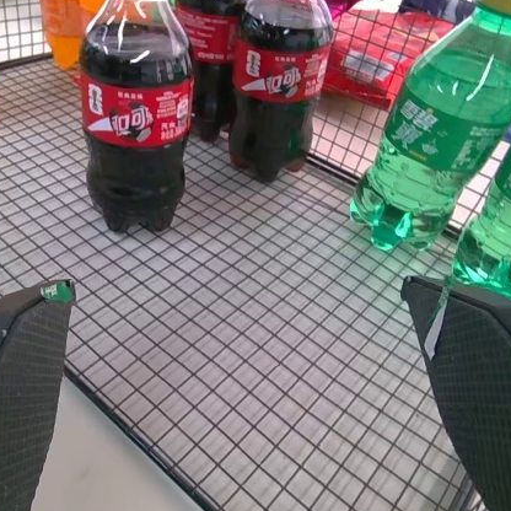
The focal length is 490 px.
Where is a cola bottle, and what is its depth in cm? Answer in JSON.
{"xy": [136, 68], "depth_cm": 24.4}
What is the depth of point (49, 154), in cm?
38.0
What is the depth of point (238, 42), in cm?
30.9
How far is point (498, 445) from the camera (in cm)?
7.1
